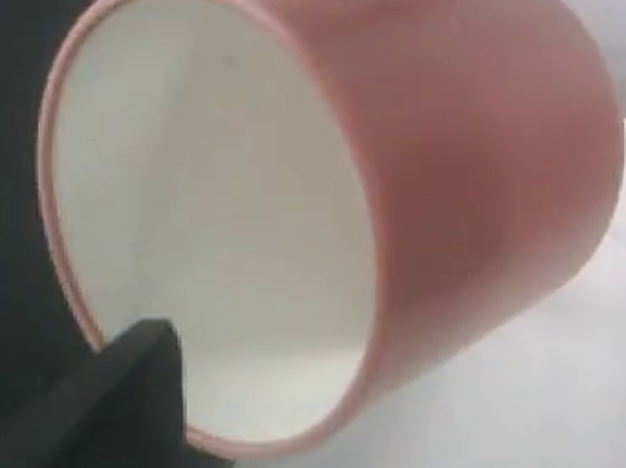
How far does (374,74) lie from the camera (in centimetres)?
13.5

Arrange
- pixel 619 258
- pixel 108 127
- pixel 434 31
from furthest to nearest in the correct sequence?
pixel 619 258 > pixel 108 127 > pixel 434 31

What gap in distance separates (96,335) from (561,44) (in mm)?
106

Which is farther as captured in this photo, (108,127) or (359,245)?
(108,127)

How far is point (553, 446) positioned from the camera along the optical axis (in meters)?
0.39

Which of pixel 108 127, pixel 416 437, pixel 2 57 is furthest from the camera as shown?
pixel 416 437

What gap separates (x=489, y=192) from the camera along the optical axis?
148mm

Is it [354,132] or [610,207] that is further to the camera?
[610,207]

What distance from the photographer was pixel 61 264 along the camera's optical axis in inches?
7.07

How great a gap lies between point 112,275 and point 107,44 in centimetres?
4.5

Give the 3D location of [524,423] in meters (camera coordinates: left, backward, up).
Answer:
(-0.092, -0.394, -0.083)

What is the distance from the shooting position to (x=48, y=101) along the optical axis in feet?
0.55

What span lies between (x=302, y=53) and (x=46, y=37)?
166 mm

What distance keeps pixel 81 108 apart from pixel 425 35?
0.212 ft

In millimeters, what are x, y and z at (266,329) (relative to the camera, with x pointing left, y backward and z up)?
(8, -161, -17)

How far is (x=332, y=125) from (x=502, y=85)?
0.04m

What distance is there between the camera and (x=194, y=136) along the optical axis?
172mm

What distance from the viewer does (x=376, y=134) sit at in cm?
13.0

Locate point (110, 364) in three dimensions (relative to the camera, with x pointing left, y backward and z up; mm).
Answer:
(22, -103, -14)

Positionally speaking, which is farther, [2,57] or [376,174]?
[2,57]

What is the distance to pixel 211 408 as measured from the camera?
16.3cm

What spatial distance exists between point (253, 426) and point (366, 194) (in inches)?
1.96

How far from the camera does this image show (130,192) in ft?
0.59
